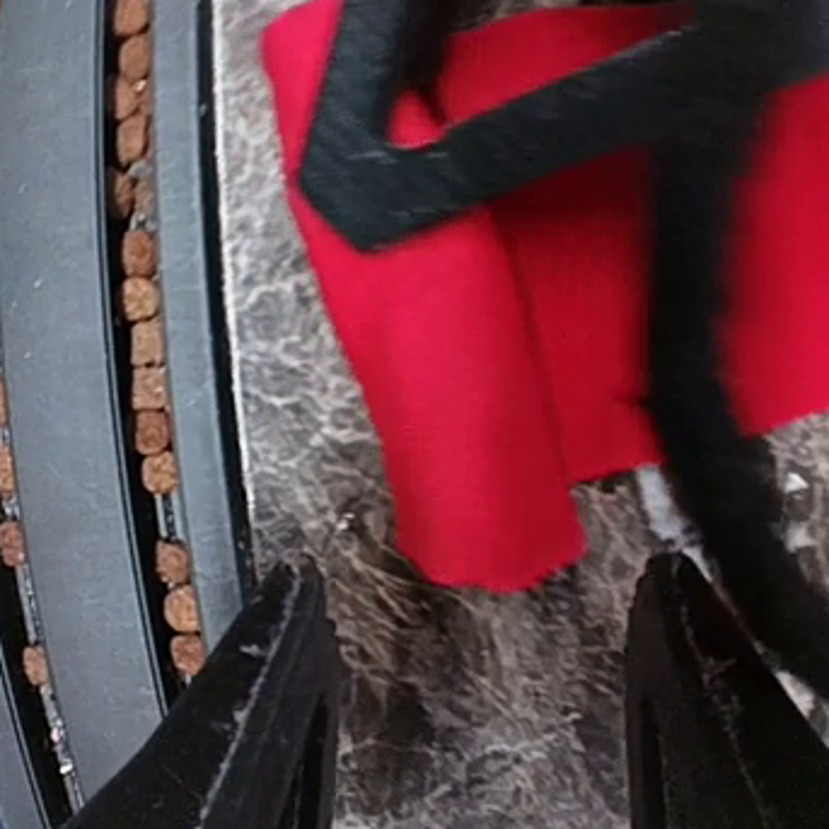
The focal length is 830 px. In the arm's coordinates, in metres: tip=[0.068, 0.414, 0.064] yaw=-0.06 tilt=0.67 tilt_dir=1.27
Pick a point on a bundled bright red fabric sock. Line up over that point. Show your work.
Bundled bright red fabric sock: pixel (491, 332)
Spot straight below the gripper: (445, 537)
Offset right in the image: about 0.007 m
Offset up in the image: about 0.028 m
Image right, in the arm's axes = (cos(yaw), sin(yaw)) = (cos(-0.06), sin(-0.06)) = (0.998, -0.060)
Image up, in the arm's axes = (-sin(yaw), cos(yaw)) = (0.060, 0.998)
Move = offset right * image right + offset up * image up = 0.007 * (0.998, -0.060) + 0.028 * (0.060, 0.998) = (0.009, 0.028) m
Goal = tip + move = (0.068, 0.414) + (0.009, 0.028) = (0.077, 0.442) m
Distance to move = sqrt(0.009^2 + 0.028^2) = 0.029 m
Lined up to begin with (within 0.02 m)? 0.029 >= 0.02, so no
